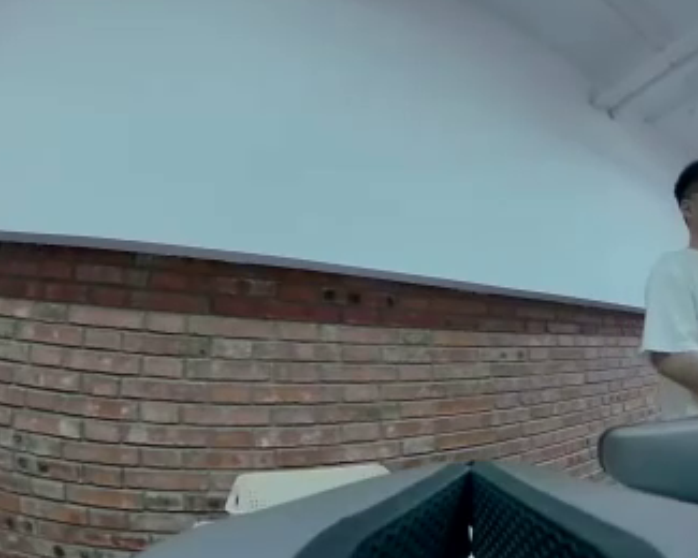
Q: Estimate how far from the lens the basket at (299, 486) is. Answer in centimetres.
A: Looks like 73.8 centimetres.
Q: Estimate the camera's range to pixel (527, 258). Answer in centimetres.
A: Roughly 101.5 centimetres.
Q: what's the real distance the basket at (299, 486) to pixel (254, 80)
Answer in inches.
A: I'd say 44.1 inches.
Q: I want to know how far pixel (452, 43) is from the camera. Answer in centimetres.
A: I'd say 122.6 centimetres.
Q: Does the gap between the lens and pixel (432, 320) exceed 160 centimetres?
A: no
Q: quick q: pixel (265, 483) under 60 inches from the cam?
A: yes
